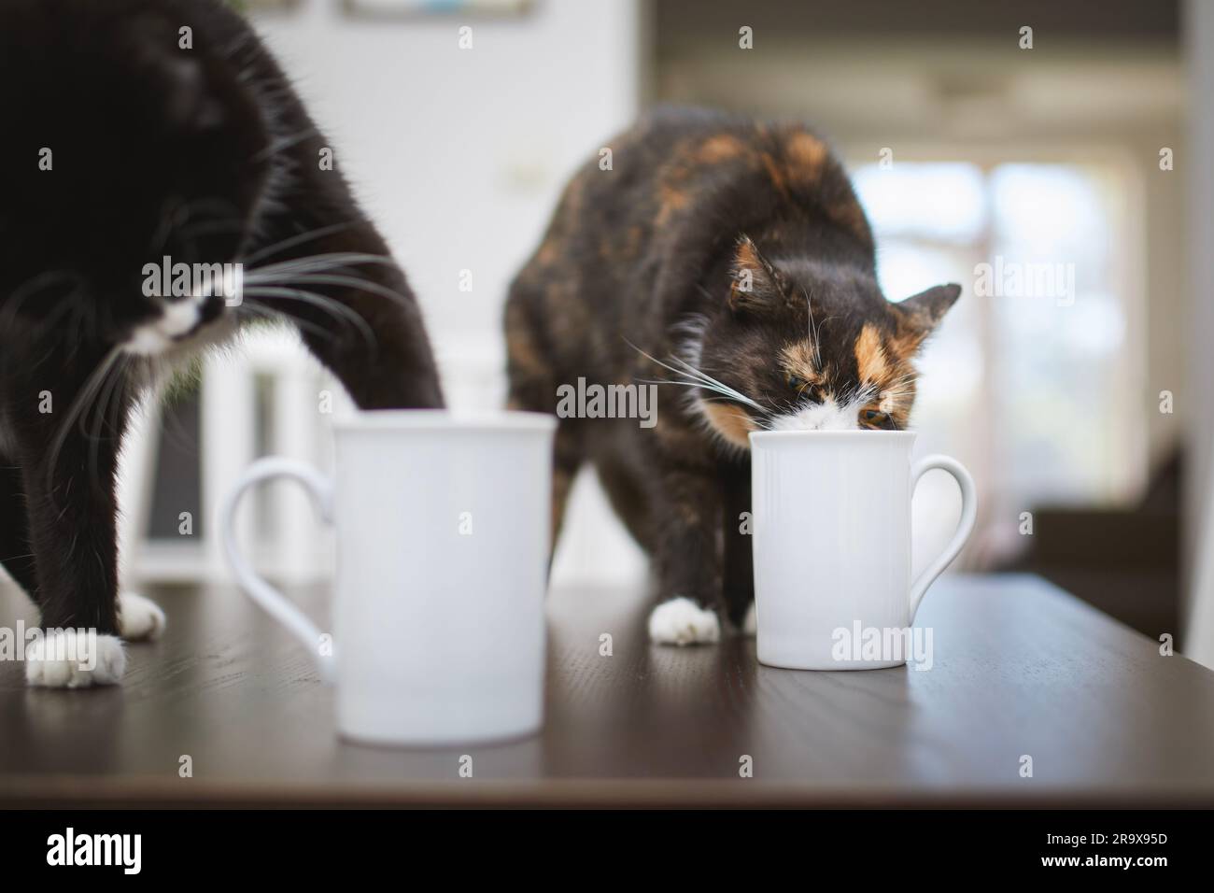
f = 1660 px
From the look of it, the white mug at pixel x=428, y=573 is 19.6in from the camera.
Of the point at x=564, y=305 and the point at x=112, y=283, nearest the camera position is the point at x=112, y=283.
The z-distance from the camera to the calico cat at pixel x=709, y=324 is 31.9in.
The point at x=595, y=289 appears at a camera distance of 35.9in.
Seen from the camera, the point at x=630, y=202 lies at a depth of 35.5in.
The white mug at pixel x=428, y=573 and the calico cat at pixel x=709, y=324 sit about 13.5in from each other.
